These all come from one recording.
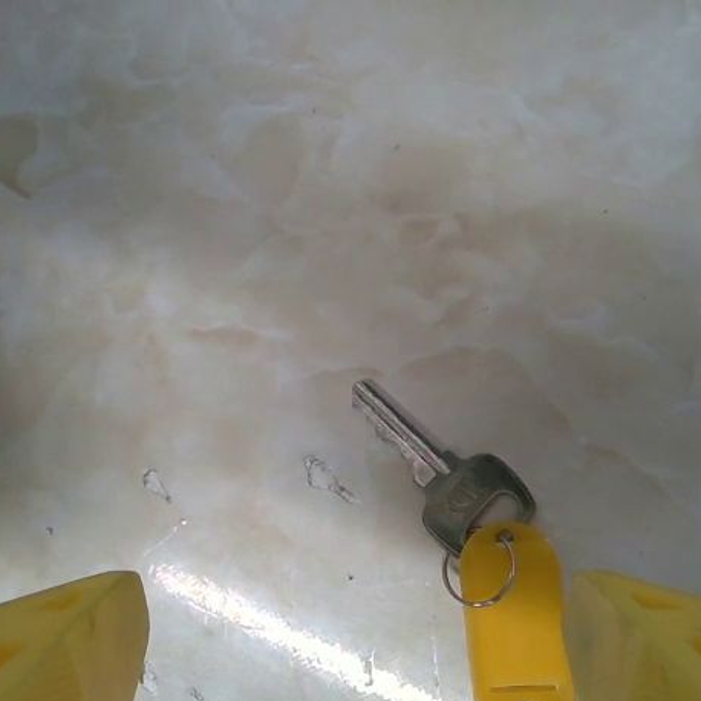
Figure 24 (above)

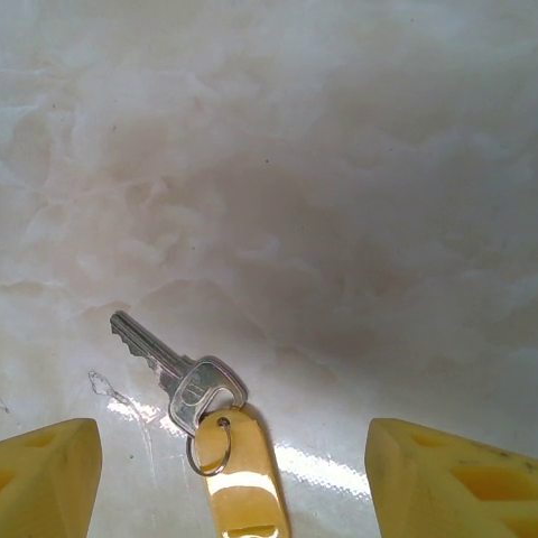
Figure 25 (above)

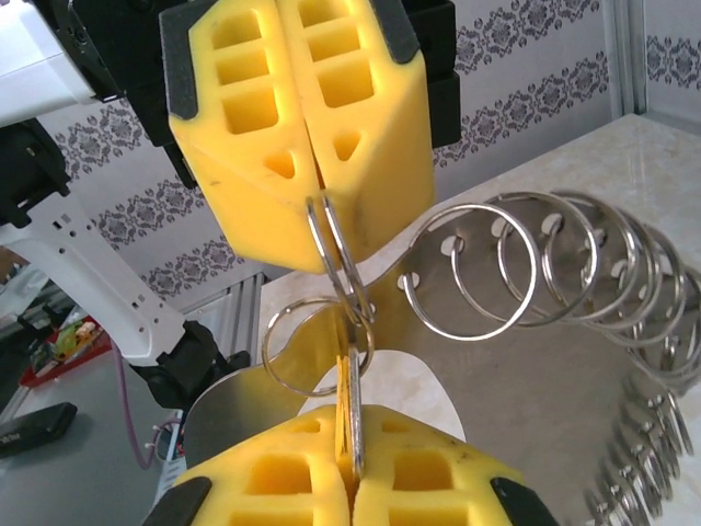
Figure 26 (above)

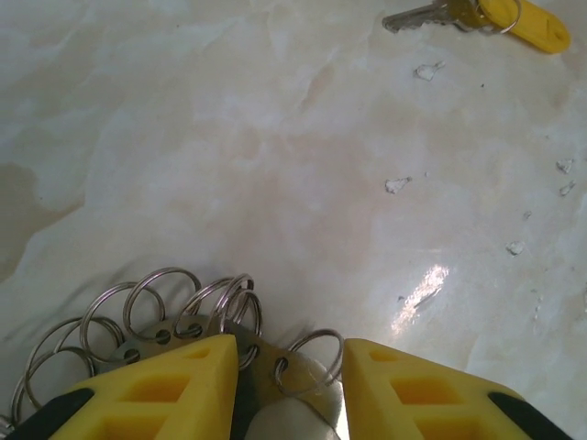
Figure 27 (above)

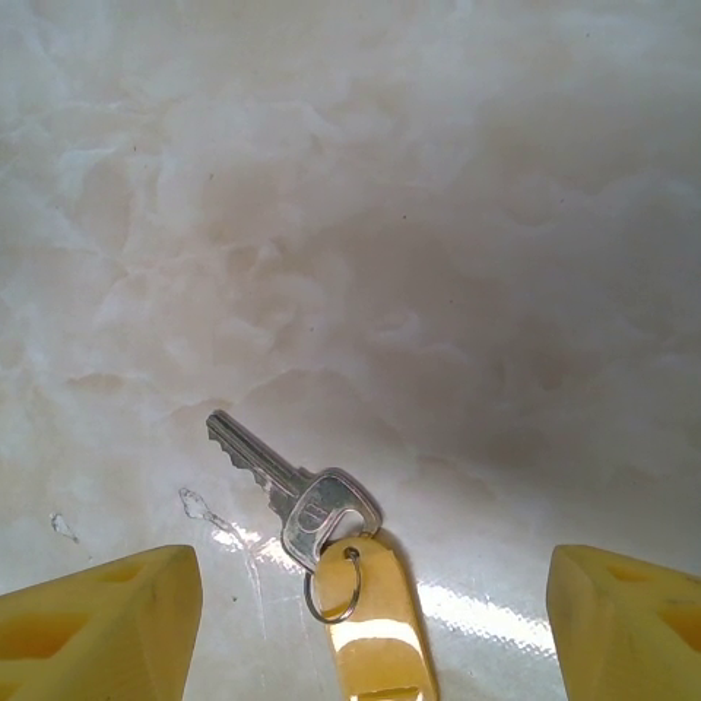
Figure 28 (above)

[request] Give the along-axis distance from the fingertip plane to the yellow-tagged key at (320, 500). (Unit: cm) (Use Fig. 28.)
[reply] 4.3cm
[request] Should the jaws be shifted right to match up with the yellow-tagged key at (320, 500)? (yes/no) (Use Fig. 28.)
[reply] no
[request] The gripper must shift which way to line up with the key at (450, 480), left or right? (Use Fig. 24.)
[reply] right
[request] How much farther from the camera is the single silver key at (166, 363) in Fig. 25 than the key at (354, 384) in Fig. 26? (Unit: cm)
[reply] 6.1cm
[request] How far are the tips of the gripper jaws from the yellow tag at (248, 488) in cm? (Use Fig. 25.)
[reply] 4.8cm
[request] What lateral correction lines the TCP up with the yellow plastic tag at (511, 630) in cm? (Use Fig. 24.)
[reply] right by 3.5cm
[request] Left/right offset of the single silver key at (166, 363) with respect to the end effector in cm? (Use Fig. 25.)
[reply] left by 2.1cm
